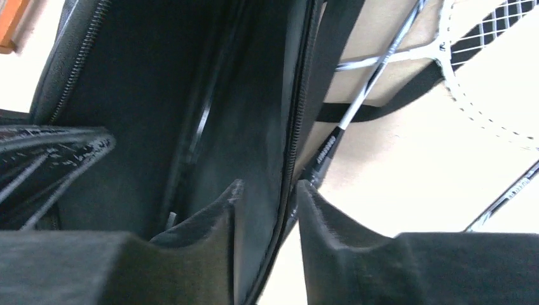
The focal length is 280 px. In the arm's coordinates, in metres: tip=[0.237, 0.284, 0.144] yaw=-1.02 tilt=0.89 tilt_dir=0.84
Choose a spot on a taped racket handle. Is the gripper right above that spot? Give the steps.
Taped racket handle: at (315, 171)
Where the gripper would land: (313, 167)
Error right in the picture: about 0.002 m
Error up in the picture: about -0.003 m
Picture right, in the arm's axes = (cos(yaw), sin(yaw)) = (cos(-1.02), sin(-1.02)) = (0.523, -0.852)
Picture up, in the arm's axes = (-sin(yaw), cos(yaw)) = (0.852, 0.523)
Move = error right * picture right + error up * picture up = 0.002 * (0.523, -0.852) + (-0.003) * (0.852, 0.523) = (-0.002, -0.003) m
Goal = tip + move = (0.237, 0.284) + (-0.002, -0.003) = (0.235, 0.281) m
Distance to move = sqrt((-0.002)^2 + (-0.003)^2) = 0.004 m
Lined up (within 0.02 m)? 0.004 < 0.02, so yes
